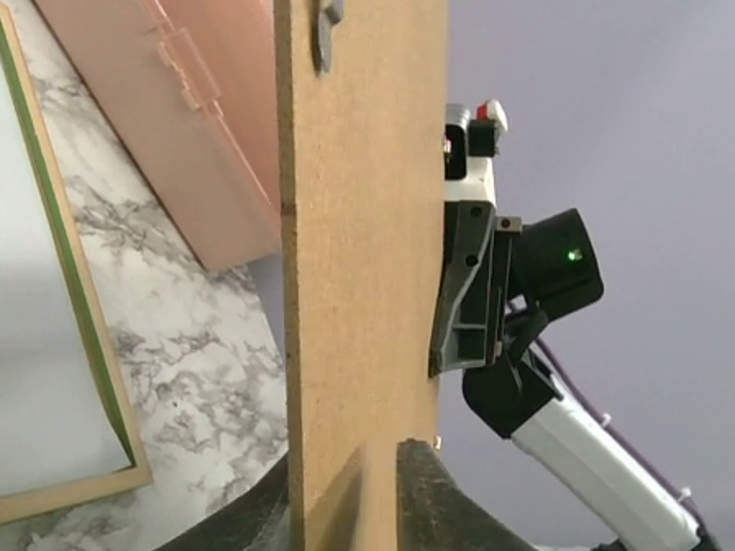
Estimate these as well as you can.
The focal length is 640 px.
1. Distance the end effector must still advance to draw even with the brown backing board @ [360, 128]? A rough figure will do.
The brown backing board @ [360, 128] is 4 cm ahead.
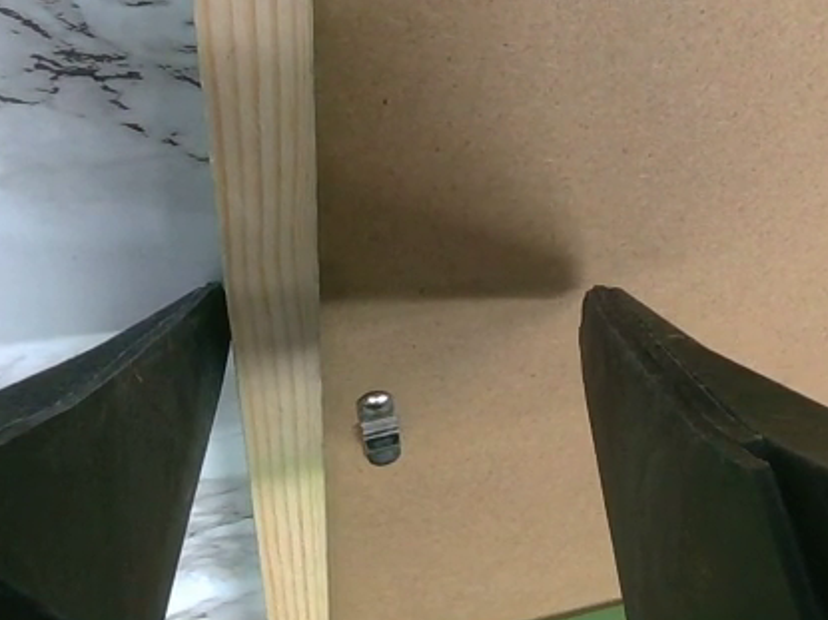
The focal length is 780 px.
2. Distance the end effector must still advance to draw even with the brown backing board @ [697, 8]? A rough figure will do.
The brown backing board @ [697, 8] is 3 cm ahead.
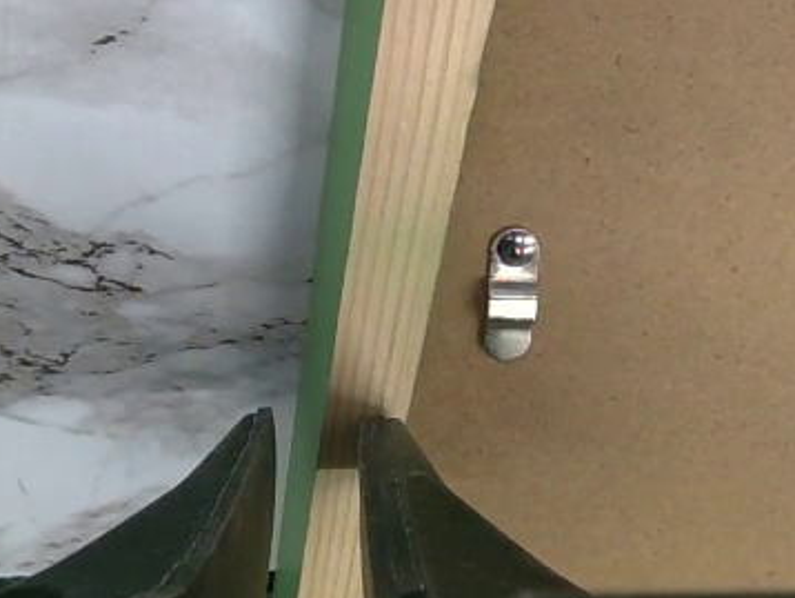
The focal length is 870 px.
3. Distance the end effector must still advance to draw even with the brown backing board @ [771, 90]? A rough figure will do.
The brown backing board @ [771, 90] is 5 cm ahead.
